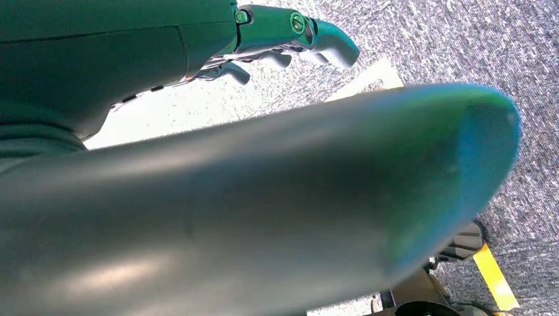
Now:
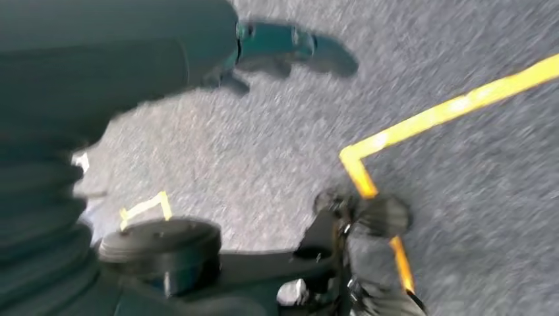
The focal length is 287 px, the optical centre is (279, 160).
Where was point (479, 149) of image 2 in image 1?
out of view
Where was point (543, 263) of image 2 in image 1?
out of view
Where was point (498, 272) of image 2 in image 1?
out of view
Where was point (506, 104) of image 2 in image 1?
out of view
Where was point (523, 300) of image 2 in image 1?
out of view
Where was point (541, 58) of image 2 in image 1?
out of view
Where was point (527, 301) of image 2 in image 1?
out of view
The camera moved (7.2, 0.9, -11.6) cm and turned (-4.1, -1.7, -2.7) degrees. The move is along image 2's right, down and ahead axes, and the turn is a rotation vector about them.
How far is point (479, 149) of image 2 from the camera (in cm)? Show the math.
Match in image 1: out of view, so can't triangulate
Depth by eye ≈ 55.8 cm
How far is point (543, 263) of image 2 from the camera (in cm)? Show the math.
Match in image 1: out of view, so can't triangulate
Depth by eye ≈ 50.4 cm
